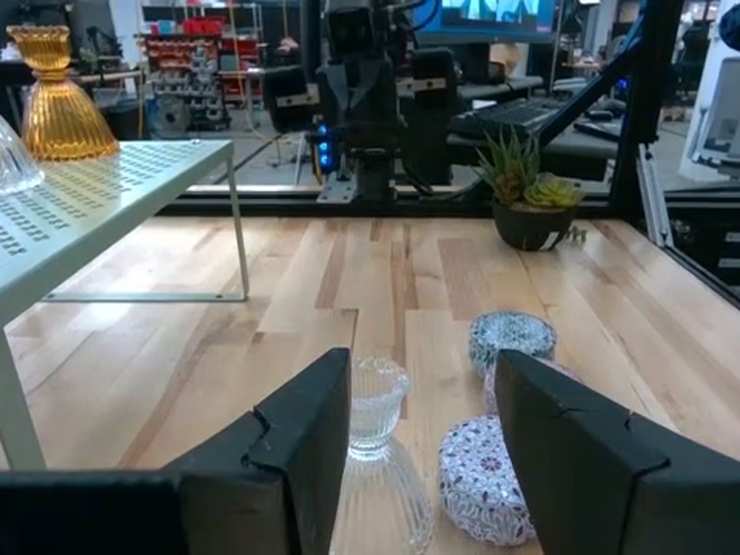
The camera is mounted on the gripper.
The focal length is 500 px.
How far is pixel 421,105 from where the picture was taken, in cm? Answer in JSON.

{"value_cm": 51.9}

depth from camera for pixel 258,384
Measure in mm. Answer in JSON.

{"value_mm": 363}

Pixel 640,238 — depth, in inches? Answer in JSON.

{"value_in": 26.7}

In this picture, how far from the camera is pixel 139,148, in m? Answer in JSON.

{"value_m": 0.398}

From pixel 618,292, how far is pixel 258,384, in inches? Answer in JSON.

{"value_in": 15.0}

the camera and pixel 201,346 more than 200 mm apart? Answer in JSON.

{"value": true}

